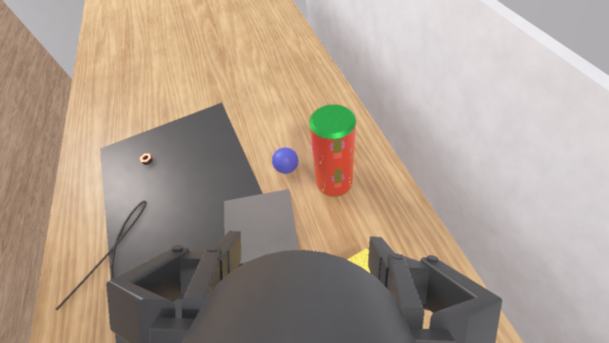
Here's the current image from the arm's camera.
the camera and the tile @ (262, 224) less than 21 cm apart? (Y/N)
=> N.
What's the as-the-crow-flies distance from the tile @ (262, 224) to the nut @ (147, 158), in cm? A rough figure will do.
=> Approx. 23 cm.
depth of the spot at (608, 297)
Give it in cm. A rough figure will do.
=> Approx. 43 cm.
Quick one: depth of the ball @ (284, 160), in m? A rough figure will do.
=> Approx. 0.44 m.
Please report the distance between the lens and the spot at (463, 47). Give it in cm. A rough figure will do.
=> Approx. 54 cm.
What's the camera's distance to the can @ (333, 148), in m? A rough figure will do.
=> Approx. 0.35 m.
